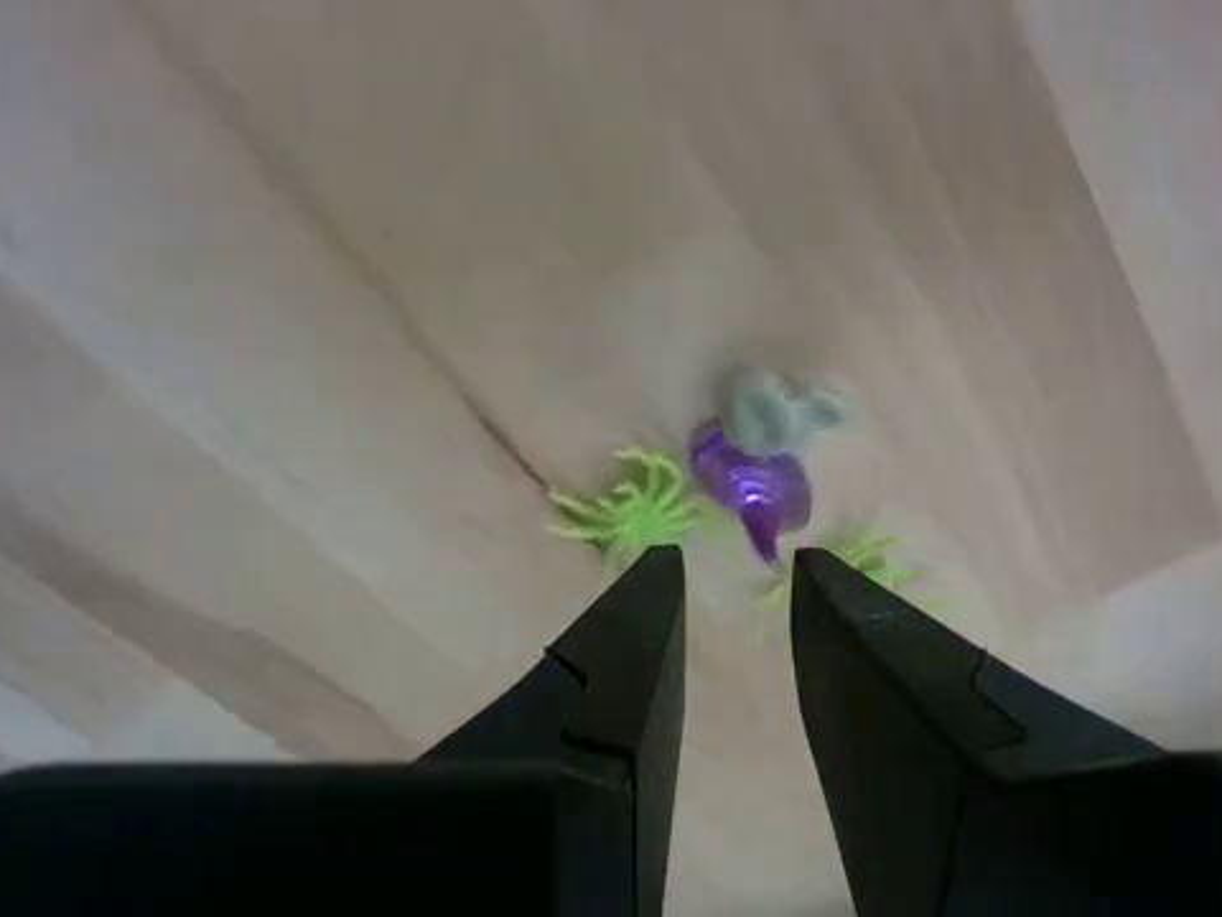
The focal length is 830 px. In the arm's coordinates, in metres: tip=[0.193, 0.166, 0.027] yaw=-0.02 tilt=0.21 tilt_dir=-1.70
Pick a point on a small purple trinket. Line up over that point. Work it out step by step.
Small purple trinket: pixel (759, 485)
Going straight down, the gripper lands at: (747, 478)
Gap right in the image ≈ 0.002 m
Gap up in the image ≈ -0.001 m
Image right, in the arm's axes = (cos(yaw), sin(yaw)) = (cos(-0.02), sin(-0.02)) = (1.000, -0.020)
Image up, in the arm's axes = (-sin(yaw), cos(yaw)) = (0.020, 1.000)
Move = gap right · image right + gap up · image up = 0.002 · (1.000, -0.020) + (-0.001) · (0.020, 1.000) = (0.002, -0.001) m
New position = tip + move = (0.193, 0.166) + (0.002, -0.001) = (0.195, 0.165) m
Distance to move = √(0.002² + (-0.001)²) = 0.002 m
Lined up already (within 0.02 m)? 0.002 < 0.02, so yes
